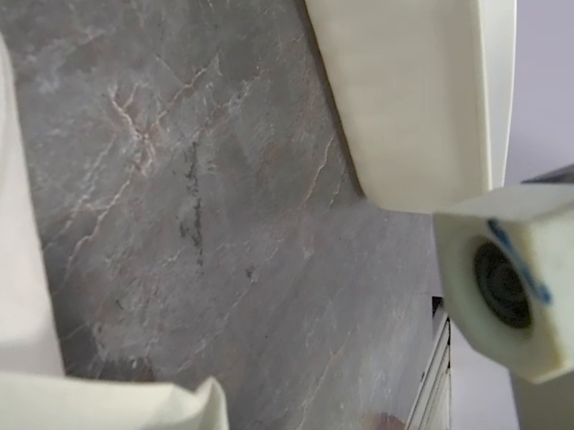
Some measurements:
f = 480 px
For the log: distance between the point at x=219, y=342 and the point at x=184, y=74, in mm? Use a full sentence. Between the point at x=219, y=342 and the point at x=184, y=74, the distance is 80 millimeters.
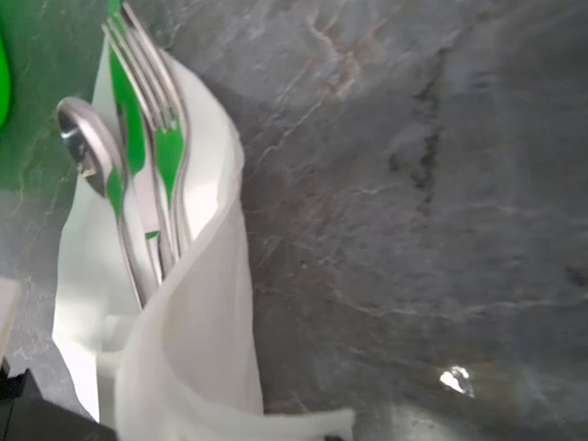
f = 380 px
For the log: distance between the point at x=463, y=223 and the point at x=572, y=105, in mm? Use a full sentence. Between the point at x=463, y=223 and the point at x=572, y=105, the distance is 28 millimeters.
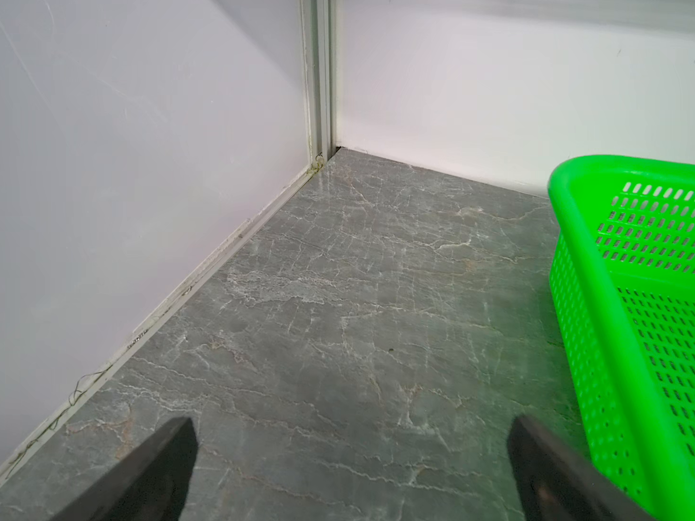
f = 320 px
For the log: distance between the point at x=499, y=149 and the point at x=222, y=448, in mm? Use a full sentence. Between the point at x=499, y=149 and the point at x=222, y=448, the distance is 430 millimeters.
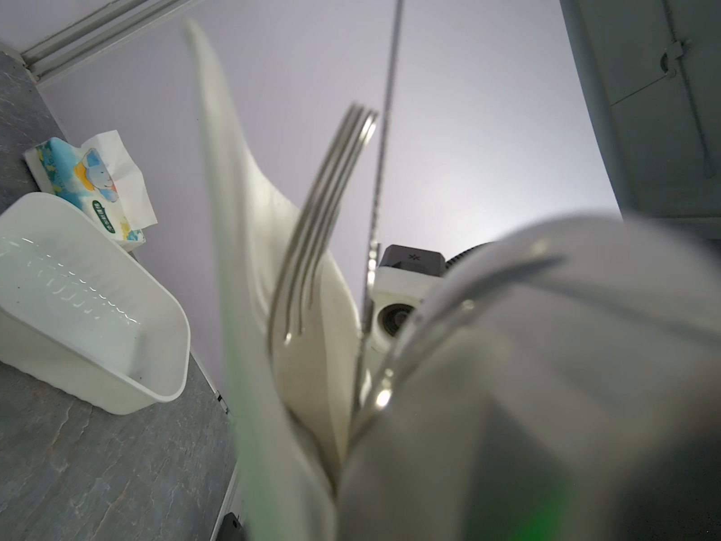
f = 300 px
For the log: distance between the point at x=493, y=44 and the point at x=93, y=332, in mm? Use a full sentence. Between the point at x=493, y=44 and the point at x=93, y=332, the distance is 819 millimeters.
